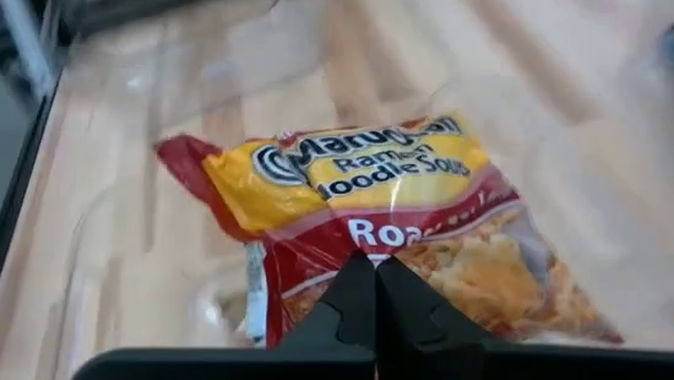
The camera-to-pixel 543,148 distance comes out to thirty-one centimetres.
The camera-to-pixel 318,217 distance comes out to twelve centimetres.
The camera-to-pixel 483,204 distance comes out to twelve centimetres.
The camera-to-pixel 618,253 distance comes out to twenty-six centimetres.
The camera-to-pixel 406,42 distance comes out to forty-two centimetres.
